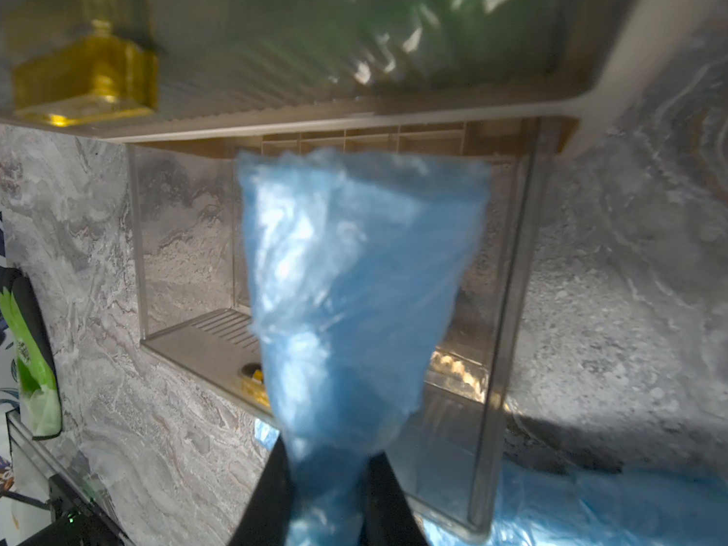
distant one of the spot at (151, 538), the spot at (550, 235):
the spot at (151, 538)
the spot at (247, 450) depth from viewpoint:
10in
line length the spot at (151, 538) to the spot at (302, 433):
16in
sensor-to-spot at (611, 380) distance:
6in
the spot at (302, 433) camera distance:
3in
